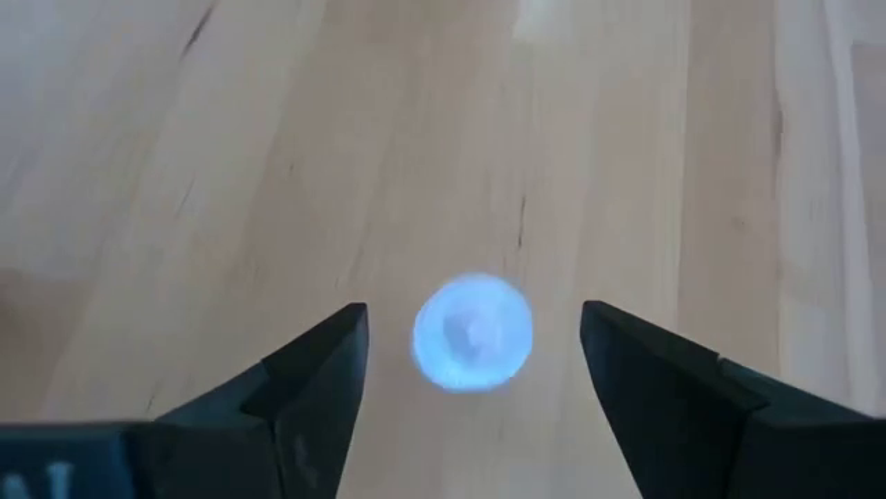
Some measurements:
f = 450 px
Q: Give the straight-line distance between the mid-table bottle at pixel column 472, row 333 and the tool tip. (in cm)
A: 0.7
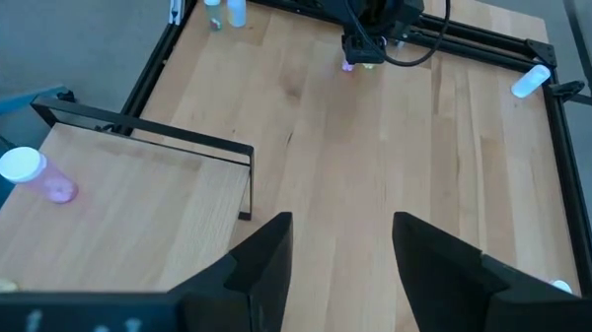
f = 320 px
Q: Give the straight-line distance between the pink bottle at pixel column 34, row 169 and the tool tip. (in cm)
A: 24.5
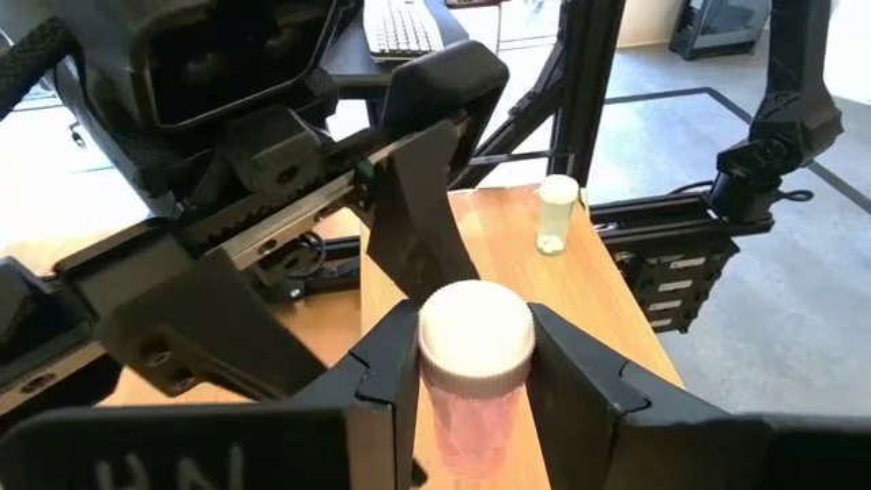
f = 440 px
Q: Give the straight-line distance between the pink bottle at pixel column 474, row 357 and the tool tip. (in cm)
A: 1.8
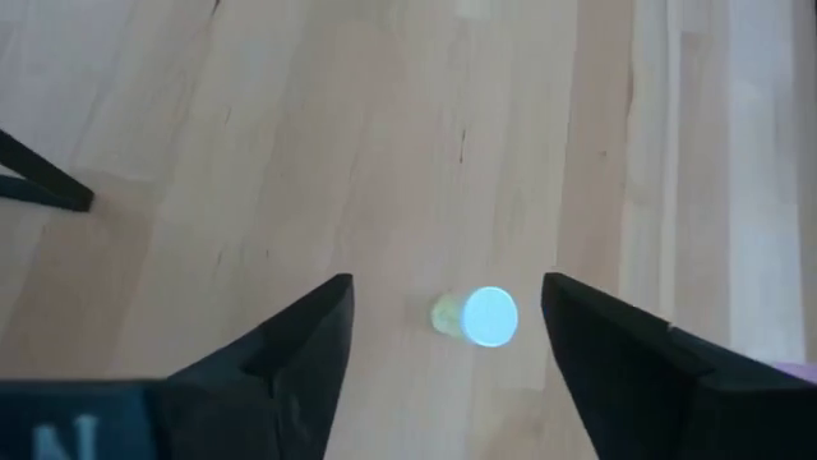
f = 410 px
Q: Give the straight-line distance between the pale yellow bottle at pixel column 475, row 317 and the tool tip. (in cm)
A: 7.9
